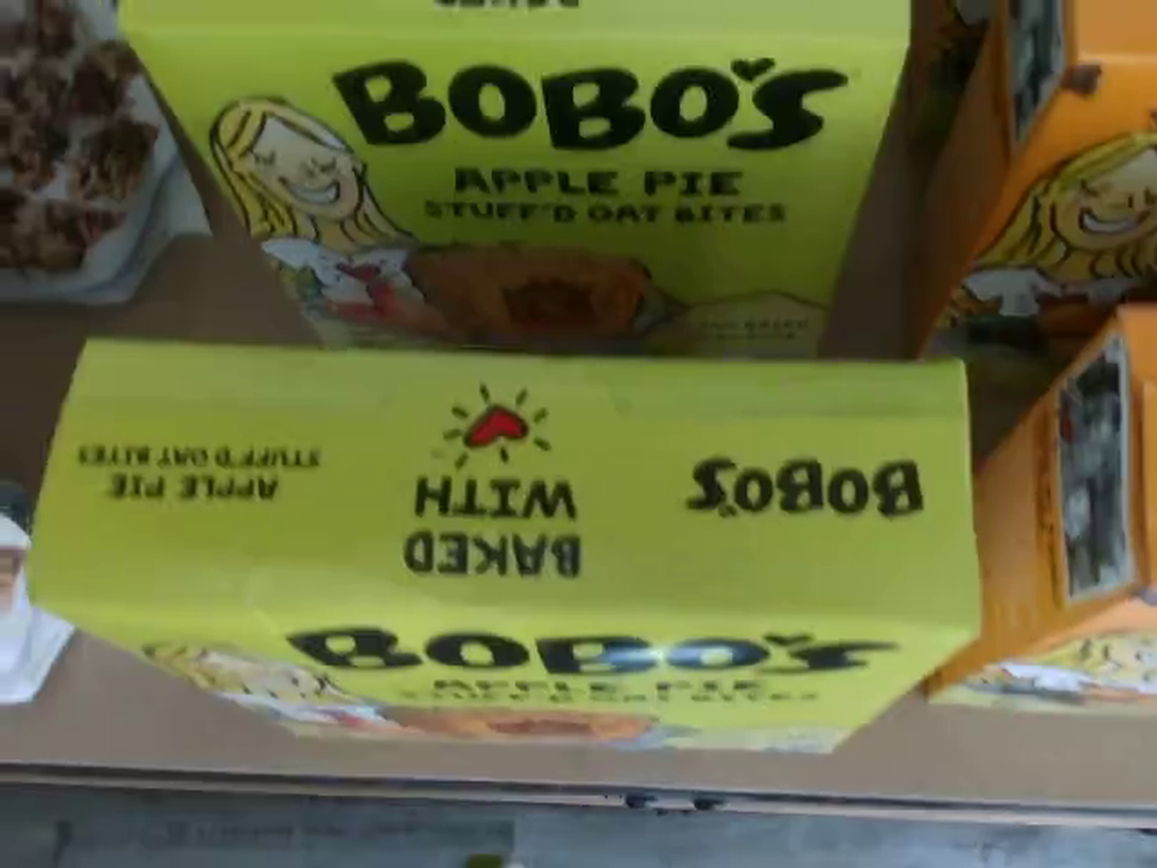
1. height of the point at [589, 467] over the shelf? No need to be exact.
Its height is 15 cm.
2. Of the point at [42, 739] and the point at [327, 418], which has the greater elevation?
It's the point at [327, 418].
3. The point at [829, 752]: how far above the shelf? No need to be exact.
Its height is 0 cm.
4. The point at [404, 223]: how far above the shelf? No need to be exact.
It's 9 cm up.
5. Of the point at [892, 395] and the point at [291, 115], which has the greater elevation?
It's the point at [892, 395].
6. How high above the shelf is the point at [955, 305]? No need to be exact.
Its height is 5 cm.
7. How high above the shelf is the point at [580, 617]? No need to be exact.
It's 15 cm up.
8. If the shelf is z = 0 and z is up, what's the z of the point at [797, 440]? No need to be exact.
Its height is 15 cm.
